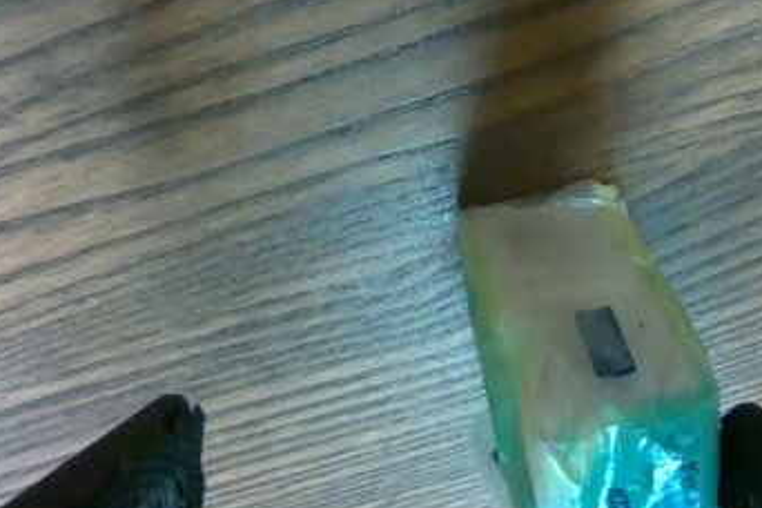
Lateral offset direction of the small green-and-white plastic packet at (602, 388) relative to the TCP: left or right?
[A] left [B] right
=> [B] right
